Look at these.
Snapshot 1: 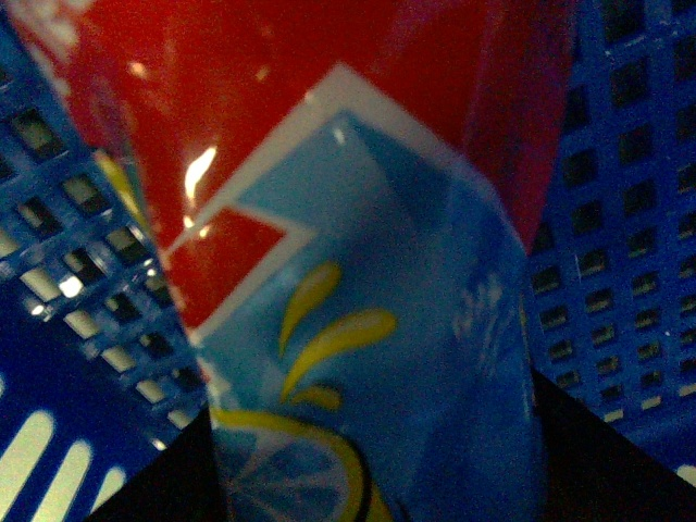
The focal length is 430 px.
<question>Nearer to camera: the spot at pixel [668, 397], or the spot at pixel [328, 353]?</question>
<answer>spot at pixel [328, 353]</answer>
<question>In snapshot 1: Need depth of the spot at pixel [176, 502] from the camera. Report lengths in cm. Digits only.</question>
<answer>6.5</answer>
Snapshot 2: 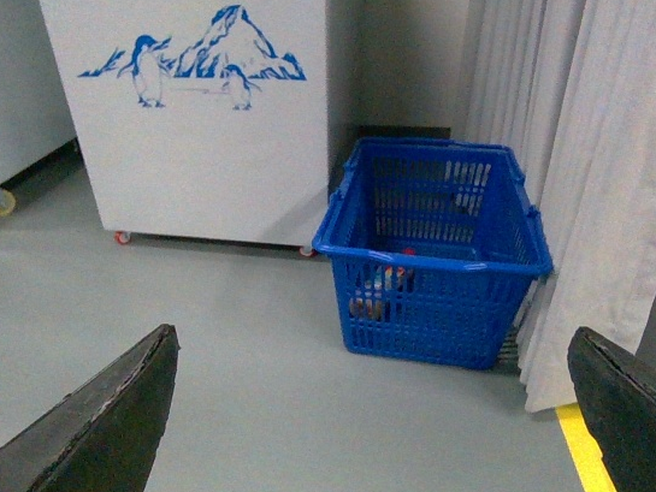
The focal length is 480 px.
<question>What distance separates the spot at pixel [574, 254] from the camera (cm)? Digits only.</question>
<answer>60.5</answer>
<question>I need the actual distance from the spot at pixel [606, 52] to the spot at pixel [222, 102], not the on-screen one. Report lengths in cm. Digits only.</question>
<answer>63.1</answer>
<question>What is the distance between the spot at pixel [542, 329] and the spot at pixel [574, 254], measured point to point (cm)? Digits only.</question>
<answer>14.4</answer>
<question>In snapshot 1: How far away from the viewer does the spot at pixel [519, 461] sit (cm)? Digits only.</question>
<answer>7.5</answer>
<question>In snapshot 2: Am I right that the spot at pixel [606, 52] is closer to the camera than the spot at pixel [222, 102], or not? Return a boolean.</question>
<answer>true</answer>
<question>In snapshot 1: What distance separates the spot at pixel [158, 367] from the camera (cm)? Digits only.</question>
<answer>13.0</answer>
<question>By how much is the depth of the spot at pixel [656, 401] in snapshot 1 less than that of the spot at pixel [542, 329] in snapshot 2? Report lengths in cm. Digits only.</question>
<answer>54.2</answer>
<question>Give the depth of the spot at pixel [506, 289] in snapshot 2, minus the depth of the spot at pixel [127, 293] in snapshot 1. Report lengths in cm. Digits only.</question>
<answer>58.6</answer>
